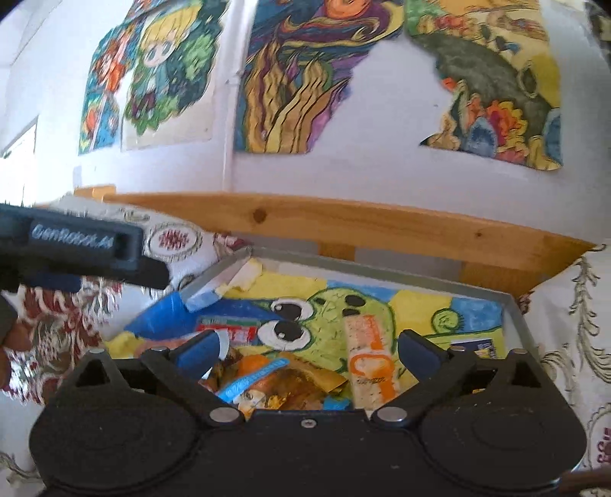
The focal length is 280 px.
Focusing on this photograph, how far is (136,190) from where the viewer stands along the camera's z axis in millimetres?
521

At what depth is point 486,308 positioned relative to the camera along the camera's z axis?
11.46 inches

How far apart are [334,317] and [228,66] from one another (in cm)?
44.6

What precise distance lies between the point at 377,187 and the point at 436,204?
0.295ft

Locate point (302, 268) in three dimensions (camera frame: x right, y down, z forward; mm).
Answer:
(-9, 6, 377)

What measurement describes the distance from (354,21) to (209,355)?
1.602 feet

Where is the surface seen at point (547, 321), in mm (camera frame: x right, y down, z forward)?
(233, 57, 203)

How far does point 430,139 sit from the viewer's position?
35.4 centimetres

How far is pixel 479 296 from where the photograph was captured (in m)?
0.301

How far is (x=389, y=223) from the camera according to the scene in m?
0.338

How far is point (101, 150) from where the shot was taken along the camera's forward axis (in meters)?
0.534

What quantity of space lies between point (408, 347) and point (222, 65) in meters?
0.520

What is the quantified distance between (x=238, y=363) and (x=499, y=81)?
1.627 ft

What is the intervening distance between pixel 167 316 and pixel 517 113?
1.752ft

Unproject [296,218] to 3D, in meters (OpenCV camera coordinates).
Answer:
(-0.017, -0.059, 0.371)

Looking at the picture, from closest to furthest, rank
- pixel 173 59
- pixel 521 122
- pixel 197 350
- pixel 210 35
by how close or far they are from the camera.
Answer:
pixel 197 350 → pixel 521 122 → pixel 210 35 → pixel 173 59

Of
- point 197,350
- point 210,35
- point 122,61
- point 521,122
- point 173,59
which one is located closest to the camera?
point 197,350

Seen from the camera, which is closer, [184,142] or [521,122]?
[521,122]

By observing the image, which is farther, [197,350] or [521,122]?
[521,122]

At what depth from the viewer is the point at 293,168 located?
16.62 inches

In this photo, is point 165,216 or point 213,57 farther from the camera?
point 213,57

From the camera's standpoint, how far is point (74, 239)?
79 mm

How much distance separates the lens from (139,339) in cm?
22.4
